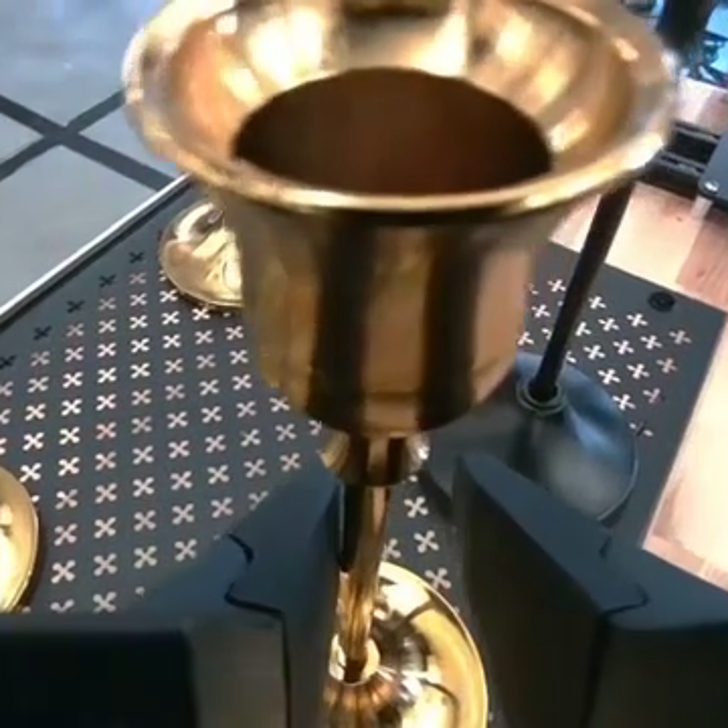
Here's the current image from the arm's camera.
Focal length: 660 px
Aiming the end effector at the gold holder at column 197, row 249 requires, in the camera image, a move up.
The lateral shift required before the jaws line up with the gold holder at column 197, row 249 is 6.6 cm to the left.
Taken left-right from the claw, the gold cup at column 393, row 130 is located 0.4 cm to the left.
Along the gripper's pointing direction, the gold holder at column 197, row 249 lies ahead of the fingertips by 15.3 cm.
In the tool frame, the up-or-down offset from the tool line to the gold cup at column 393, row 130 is 5.6 cm up.
